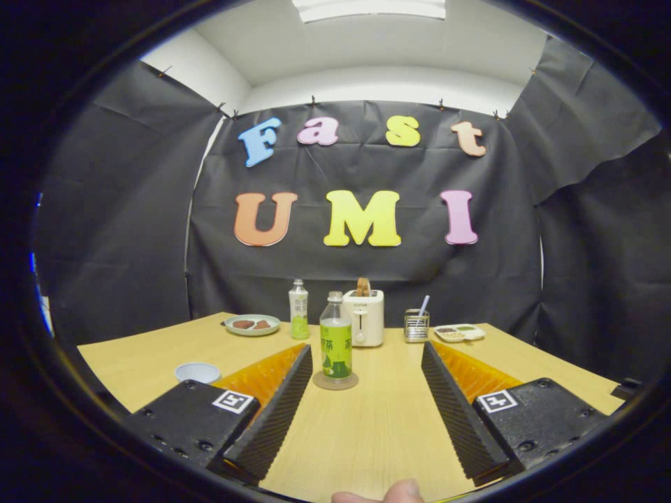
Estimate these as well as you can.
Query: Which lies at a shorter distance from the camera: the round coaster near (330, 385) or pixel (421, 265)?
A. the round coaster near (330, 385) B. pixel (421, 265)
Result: A
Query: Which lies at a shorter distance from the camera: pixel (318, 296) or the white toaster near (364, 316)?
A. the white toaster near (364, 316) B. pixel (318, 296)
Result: A
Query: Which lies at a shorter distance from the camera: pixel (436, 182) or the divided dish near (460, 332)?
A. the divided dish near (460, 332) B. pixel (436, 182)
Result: A
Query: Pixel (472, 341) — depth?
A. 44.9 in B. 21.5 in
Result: B
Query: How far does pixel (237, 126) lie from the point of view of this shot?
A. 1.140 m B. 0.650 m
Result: A
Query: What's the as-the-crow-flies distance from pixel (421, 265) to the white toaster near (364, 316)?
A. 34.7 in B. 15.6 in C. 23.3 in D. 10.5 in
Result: B
